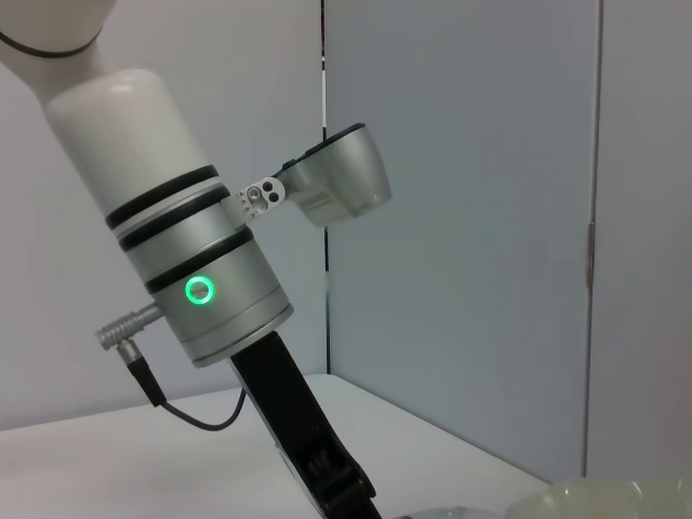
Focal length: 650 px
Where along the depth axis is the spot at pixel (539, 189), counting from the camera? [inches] about 20.1 inches
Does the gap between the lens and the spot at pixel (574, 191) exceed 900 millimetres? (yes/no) no
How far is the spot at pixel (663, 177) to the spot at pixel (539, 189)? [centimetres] about 10.4 centimetres
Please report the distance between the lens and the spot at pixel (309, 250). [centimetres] about 80.8 centimetres
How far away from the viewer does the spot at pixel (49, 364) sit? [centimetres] about 68.4 centimetres
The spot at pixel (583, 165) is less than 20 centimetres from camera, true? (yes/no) no
